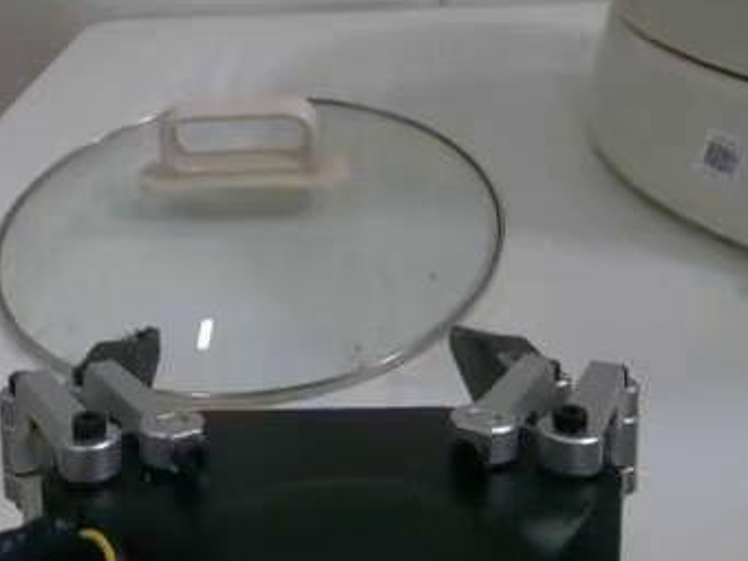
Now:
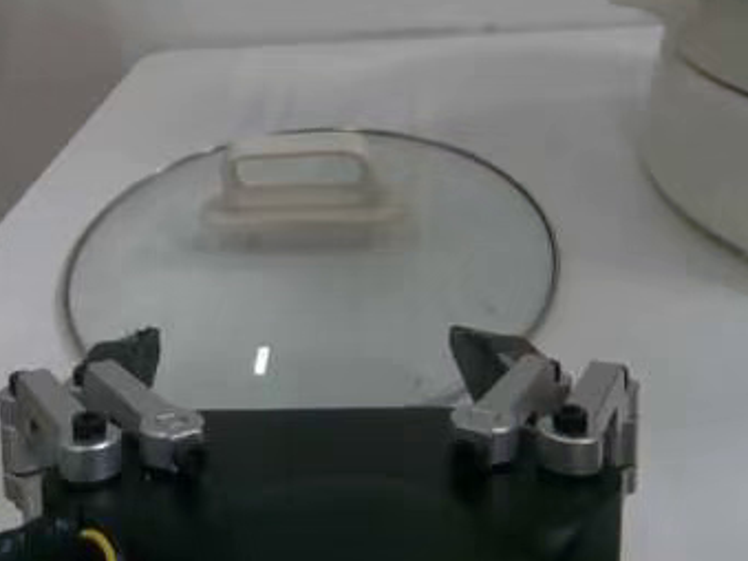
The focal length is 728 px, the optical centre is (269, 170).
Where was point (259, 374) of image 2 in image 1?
[202, 348]
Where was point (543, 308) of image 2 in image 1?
[486, 276]
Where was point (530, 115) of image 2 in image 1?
[479, 86]
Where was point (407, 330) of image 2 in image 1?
[348, 297]
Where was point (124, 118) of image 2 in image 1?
[65, 85]
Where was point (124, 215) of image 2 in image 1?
[60, 183]
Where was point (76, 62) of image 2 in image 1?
[17, 30]
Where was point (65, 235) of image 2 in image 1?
out of view
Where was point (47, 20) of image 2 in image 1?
out of view
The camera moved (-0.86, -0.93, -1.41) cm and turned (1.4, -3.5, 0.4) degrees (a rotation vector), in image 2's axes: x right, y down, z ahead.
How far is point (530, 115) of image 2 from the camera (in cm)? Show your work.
In image 1: (479, 86)
Lens distortion: small
Without the rotation = (479, 86) rotated by (-1.4, 3.5, -0.4) degrees = (527, 101)
Parallax in y = 101 − 115 = -14 px
Pixels from centre = 101 − 170 = -69 px
Depth = (focal length × move down − pixels from centre × move ahead) / parallax = (728 × (-0.93) − (-69) × (-1.41)) / (-14) = (-677.04 − 97.29) / (-14) = -774.33 / (-14) = 55.3 cm
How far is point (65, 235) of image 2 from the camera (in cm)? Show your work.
In image 1: out of view, so can't triangulate
Depth ≈ 48.0 cm
